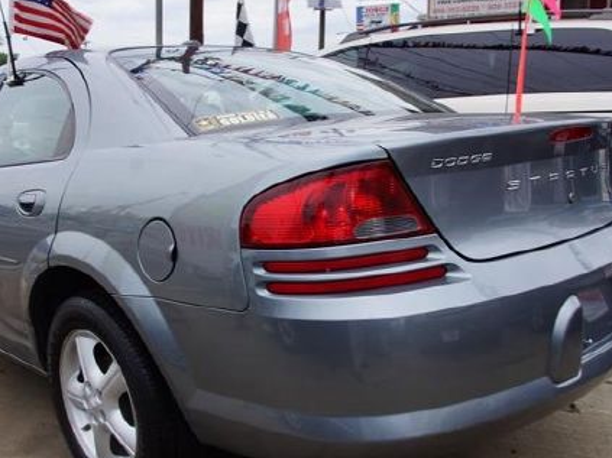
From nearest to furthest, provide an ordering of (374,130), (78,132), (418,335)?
(418,335) → (374,130) → (78,132)

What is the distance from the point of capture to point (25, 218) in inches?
106

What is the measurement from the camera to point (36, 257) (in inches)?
102

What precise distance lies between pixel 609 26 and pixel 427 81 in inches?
54.8

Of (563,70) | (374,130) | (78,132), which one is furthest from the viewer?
(563,70)

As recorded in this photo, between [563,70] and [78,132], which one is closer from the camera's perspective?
[78,132]

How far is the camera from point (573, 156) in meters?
2.41

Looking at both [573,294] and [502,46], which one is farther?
[502,46]

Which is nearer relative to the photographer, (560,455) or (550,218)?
(550,218)

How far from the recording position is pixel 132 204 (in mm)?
2233

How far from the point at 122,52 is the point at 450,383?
187 centimetres

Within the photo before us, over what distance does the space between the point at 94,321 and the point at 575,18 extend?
16.6 feet

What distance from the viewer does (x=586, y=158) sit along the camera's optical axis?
8.13ft

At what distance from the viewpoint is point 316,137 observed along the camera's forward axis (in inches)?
84.5

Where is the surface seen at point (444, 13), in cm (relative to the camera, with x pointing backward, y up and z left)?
(-1805, 506, -325)

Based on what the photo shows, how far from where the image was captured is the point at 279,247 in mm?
1887

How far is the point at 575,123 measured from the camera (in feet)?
7.89

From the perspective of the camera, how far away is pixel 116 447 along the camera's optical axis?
2.50 meters

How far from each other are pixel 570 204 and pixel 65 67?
6.40 ft

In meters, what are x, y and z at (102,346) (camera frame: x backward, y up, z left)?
(-2.49, -0.40, 0.69)

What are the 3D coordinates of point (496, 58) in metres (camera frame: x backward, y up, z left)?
(-6.12, 1.35, -1.51)

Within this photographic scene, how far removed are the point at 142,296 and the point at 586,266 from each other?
1.28m

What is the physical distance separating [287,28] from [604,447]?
1612 cm
